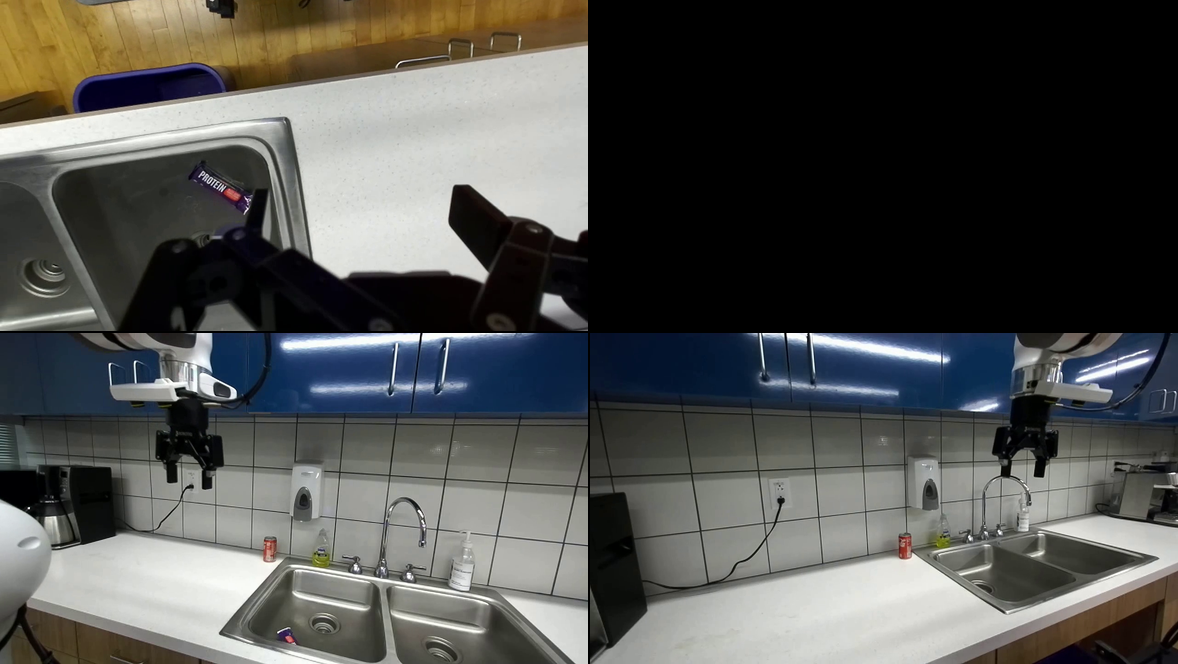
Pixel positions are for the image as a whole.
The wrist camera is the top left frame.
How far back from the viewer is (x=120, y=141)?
473mm

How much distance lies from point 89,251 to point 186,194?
222mm

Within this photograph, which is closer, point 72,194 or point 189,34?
point 72,194

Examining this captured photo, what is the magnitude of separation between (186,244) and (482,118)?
1.842 feet

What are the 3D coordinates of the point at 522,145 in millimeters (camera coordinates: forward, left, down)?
(573, -384, -36)

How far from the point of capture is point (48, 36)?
1260mm

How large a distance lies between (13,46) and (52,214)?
107.5 cm

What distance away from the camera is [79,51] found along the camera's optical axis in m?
1.289

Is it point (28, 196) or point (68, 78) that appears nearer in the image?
point (28, 196)

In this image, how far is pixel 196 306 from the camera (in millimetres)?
112

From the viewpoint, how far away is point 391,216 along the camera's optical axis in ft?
2.019

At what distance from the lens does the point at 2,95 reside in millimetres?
1342

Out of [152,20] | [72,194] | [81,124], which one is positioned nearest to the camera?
[81,124]

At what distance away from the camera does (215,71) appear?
0.861 meters

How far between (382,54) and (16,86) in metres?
1.406

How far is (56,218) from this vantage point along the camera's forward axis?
598 mm

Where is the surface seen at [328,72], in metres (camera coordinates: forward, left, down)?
(1.001, -0.098, -0.276)

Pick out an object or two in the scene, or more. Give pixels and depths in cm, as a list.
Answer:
- bar (219, 186): 69.0 cm
